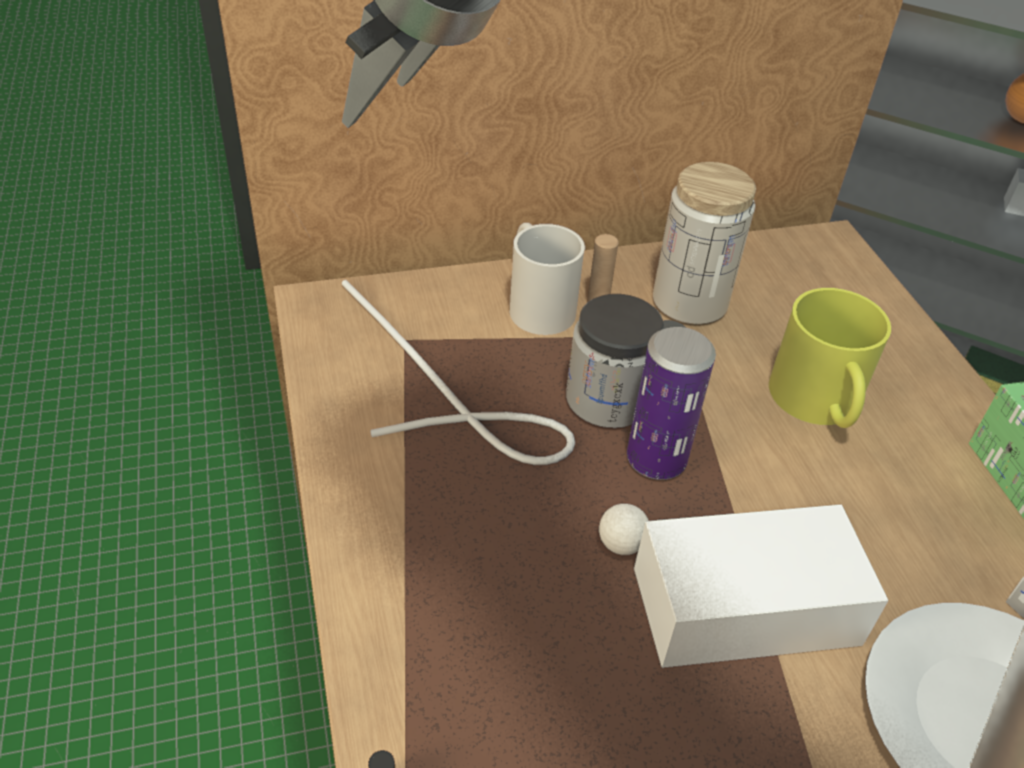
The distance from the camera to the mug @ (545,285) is 924 millimeters.
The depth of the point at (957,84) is 1561 millimeters.
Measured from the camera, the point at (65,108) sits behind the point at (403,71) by 2119 millimeters.
